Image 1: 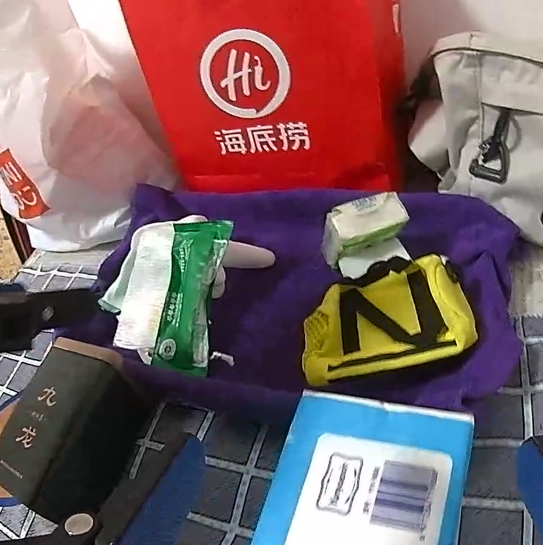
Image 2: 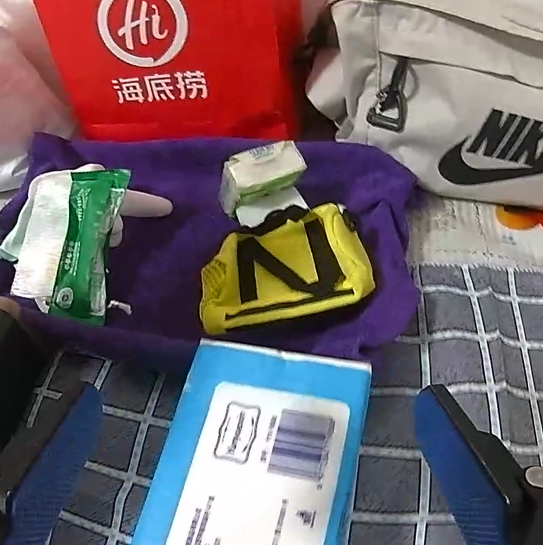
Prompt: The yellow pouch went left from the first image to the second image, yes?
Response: Yes.

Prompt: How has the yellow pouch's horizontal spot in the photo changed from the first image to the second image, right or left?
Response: Left.

